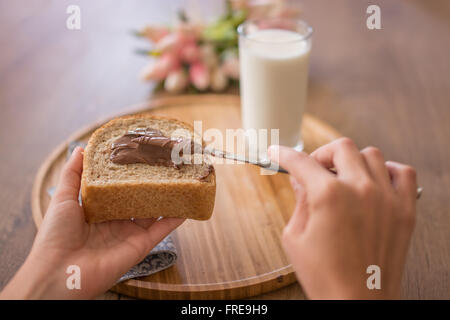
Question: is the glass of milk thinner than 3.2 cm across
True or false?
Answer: False.

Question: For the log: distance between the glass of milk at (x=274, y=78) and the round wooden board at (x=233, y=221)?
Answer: About 14.5 cm.

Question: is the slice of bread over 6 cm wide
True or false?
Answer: True.

